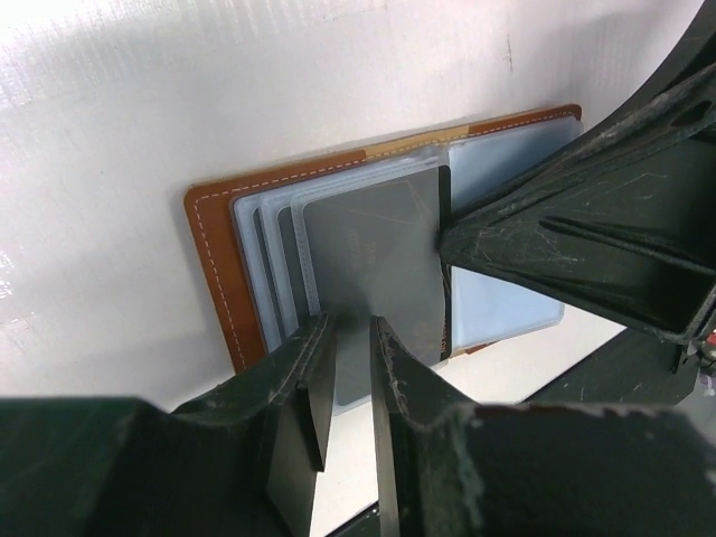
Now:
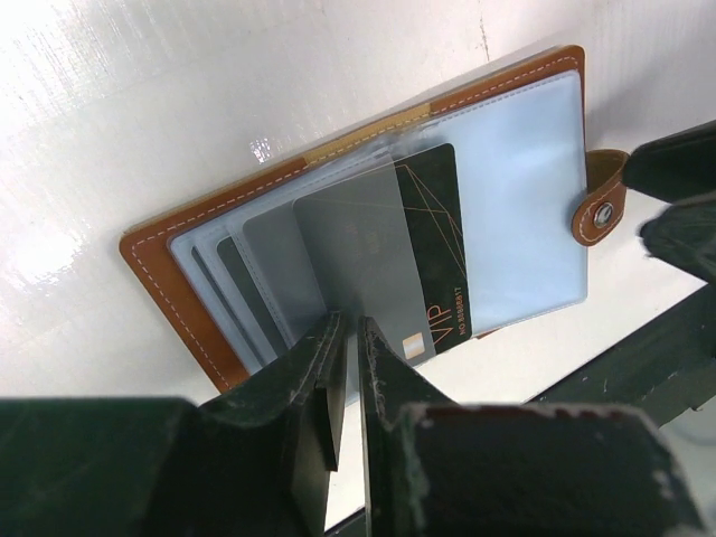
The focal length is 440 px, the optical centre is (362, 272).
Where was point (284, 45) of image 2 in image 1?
[351, 33]
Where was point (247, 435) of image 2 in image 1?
on the gripper
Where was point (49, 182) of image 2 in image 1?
[124, 133]
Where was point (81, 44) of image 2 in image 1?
[179, 5]
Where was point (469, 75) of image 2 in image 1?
[495, 83]
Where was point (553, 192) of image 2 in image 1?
hidden
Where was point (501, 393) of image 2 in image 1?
[495, 394]
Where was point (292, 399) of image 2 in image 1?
on the gripper
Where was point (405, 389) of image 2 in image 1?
on the gripper
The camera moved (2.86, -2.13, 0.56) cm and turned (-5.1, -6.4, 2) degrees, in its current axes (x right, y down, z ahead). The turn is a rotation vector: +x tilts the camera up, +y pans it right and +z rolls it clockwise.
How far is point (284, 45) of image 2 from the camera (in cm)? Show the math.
In image 1: (351, 33)
Lens distortion: small
With the camera's turn undone = (351, 33) rotated by (5.1, 6.4, -2) degrees = (391, -21)
Parallax in x = 391 − 284 = 107 px
Pixels from centre = 391 − 362 = 29 px
Depth = (focal length × move right − pixels from centre × move ahead) ÷ parallax = (440 × 2.86 − 29 × 0.56) ÷ 107 = (1258.4 − 16.24) ÷ 107 = 1242.16 ÷ 107 = 11.6 cm
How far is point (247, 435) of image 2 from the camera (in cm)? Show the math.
In image 1: it moves with the camera, so can't triangulate
Estimated depth ≈ 4.3 cm
